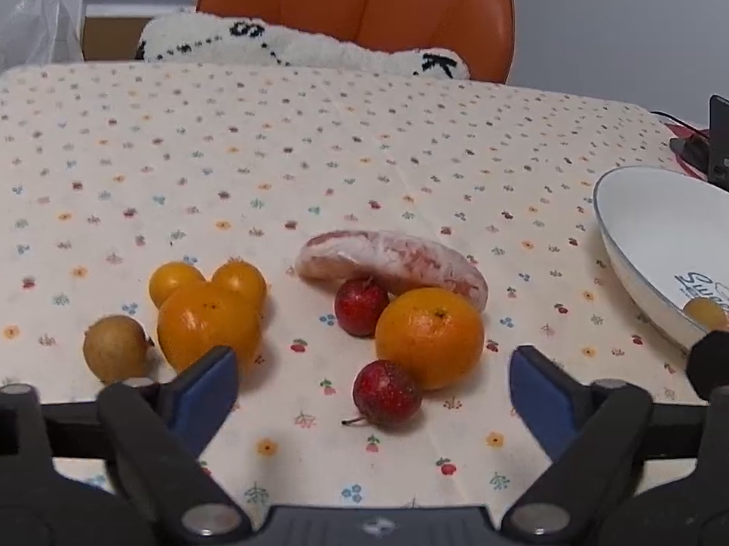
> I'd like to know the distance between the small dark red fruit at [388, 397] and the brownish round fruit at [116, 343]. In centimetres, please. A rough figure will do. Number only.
10
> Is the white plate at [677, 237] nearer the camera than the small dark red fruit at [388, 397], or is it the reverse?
small dark red fruit
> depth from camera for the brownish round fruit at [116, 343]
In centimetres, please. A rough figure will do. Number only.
19
